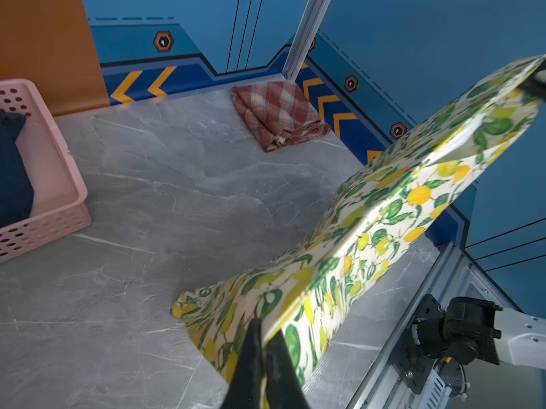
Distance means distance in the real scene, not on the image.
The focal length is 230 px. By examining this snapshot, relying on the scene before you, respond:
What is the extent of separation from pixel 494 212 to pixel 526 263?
13.6 cm

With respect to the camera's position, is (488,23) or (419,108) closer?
(488,23)

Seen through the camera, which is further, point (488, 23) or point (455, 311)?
point (488, 23)

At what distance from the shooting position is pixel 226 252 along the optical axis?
437 mm

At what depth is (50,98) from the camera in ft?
1.42

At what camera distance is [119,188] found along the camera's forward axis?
0.42 m

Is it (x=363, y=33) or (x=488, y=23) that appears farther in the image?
(x=363, y=33)

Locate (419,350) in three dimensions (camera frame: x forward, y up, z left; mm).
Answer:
(476, -273, -293)

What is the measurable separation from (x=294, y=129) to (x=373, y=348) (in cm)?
49.7

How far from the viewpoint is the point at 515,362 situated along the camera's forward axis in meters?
0.36

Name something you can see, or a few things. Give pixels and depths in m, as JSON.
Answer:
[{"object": "pink perforated basket", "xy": [54, 198], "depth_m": 0.371}, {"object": "plaid skirt", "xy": [277, 113], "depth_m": 0.628}]

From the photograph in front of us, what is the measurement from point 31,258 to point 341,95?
82.4cm

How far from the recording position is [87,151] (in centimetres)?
43.2

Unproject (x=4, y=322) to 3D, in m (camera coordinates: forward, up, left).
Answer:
(0.290, -0.146, 0.354)

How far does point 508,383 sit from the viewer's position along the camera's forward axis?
520 millimetres

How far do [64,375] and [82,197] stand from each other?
21.8 centimetres

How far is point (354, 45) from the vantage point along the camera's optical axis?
2.176 feet

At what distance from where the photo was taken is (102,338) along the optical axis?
31.9 centimetres
